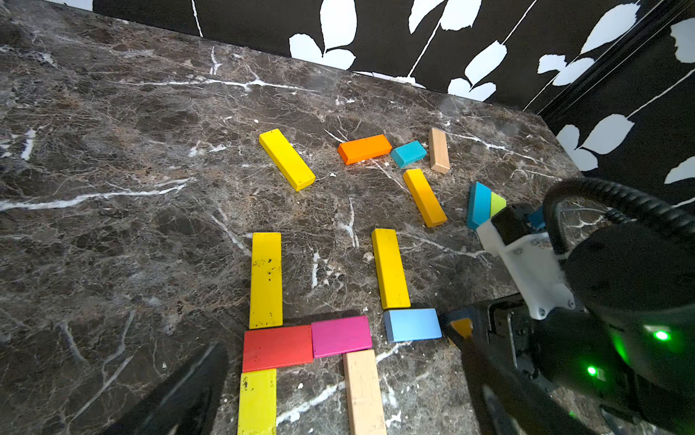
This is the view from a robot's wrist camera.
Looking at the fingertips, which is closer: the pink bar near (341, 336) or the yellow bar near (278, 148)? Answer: pink bar
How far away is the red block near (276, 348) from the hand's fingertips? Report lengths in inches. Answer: 5.9
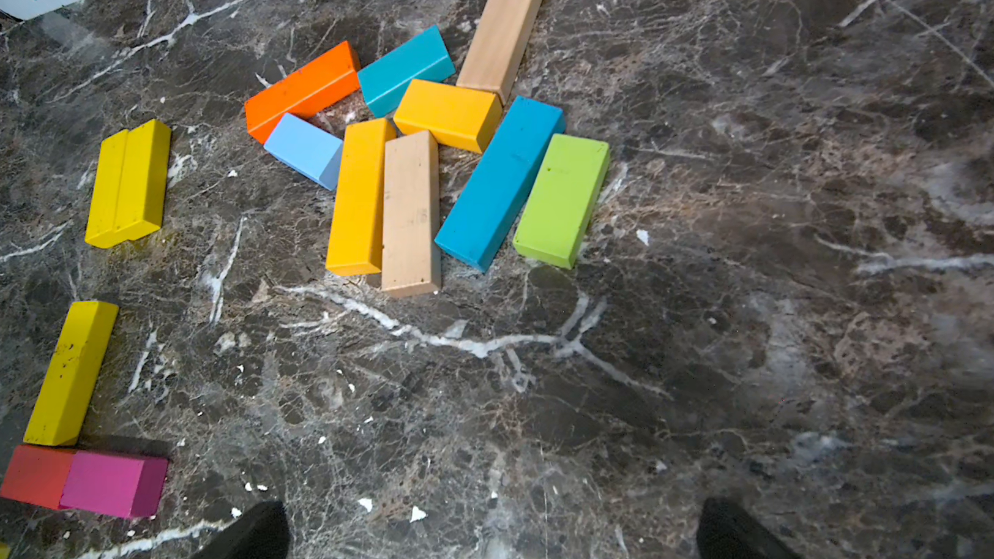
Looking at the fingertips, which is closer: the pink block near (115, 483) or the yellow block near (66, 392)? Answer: pink block
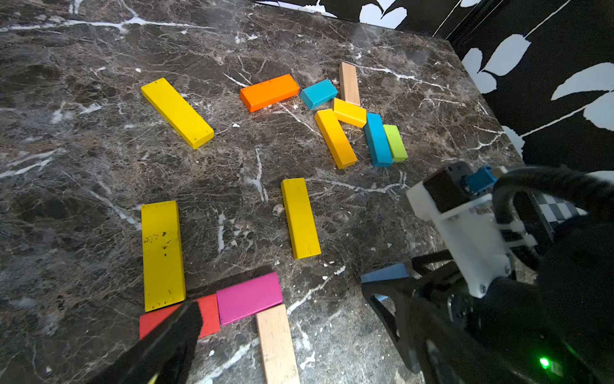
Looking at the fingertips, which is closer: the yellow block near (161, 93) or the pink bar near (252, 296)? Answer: pink bar
